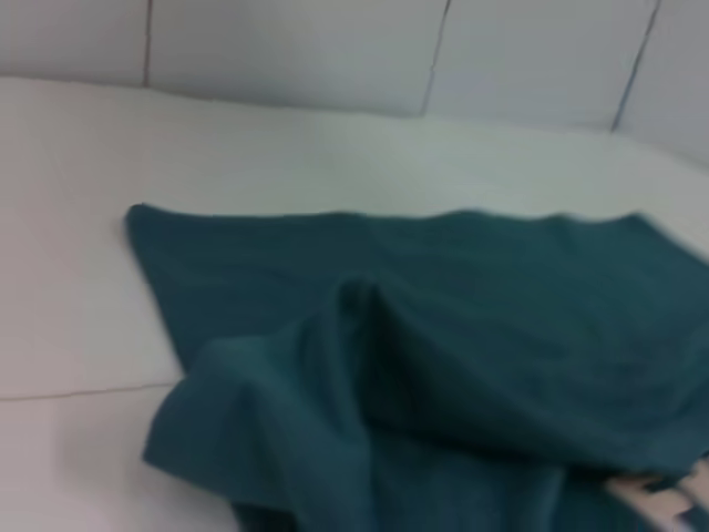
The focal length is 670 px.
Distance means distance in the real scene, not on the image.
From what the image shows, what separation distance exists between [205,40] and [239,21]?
0.049 meters

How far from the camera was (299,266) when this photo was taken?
0.486 metres

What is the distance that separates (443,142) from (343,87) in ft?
0.534

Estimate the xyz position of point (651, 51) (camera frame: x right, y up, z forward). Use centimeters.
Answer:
(49.9, 35.9, 111.5)

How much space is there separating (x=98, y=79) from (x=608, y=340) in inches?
25.57

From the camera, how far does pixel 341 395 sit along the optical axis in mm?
285

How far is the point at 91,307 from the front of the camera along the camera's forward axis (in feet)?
1.299

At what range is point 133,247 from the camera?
1.538ft

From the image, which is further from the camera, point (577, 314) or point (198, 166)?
point (198, 166)

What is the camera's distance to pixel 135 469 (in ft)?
0.953

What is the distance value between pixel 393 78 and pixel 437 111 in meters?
0.092

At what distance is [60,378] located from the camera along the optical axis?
335mm

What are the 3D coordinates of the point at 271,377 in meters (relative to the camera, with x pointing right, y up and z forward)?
(-0.030, -0.043, 0.269)

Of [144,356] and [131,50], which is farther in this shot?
[131,50]

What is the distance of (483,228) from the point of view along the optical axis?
0.616 meters

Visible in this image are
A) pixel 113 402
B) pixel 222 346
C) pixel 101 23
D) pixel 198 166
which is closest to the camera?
pixel 222 346

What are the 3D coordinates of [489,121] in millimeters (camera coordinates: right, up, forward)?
(220, 231, 1047)

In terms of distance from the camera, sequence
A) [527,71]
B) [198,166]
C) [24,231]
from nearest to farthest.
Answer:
1. [24,231]
2. [198,166]
3. [527,71]

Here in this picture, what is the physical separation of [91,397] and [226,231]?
0.210 metres

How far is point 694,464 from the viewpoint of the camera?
359 mm

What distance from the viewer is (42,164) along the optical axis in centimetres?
57.3

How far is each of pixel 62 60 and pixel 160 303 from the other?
1.665 feet
